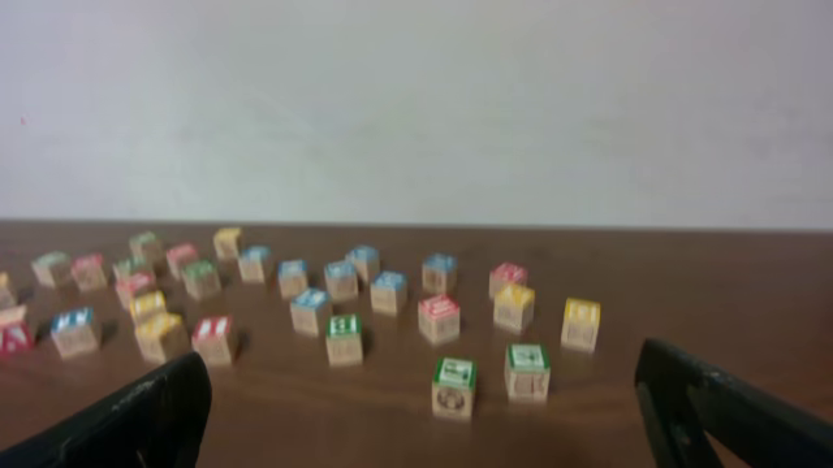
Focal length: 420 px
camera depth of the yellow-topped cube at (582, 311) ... 38.5 centimetres.
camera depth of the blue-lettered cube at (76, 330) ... 39.4 centimetres.
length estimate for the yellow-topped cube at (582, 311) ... 4.4 centimetres.
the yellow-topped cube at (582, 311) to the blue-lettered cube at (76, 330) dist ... 47.3 centimetres.
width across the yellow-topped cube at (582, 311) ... 2.8 centimetres.
